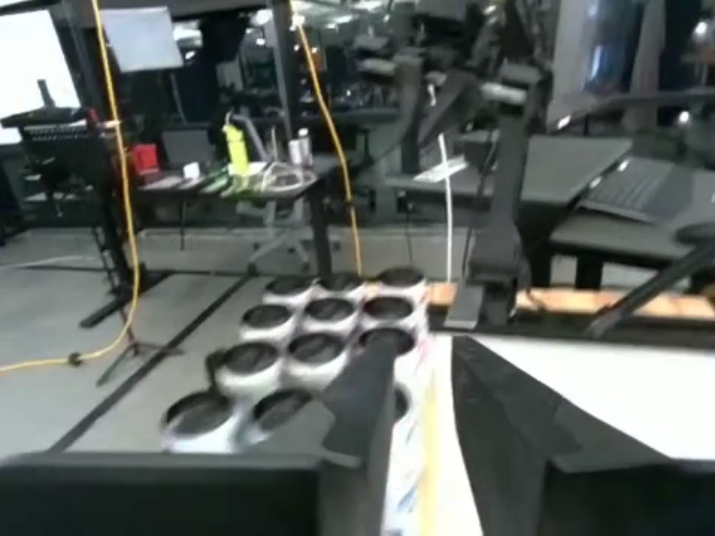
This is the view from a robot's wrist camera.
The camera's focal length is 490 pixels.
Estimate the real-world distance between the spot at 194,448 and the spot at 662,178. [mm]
about 1246 mm
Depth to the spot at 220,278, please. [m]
about 3.22 m
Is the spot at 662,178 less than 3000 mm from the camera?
yep
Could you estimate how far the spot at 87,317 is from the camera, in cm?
about 286 cm
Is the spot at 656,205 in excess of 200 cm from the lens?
nope
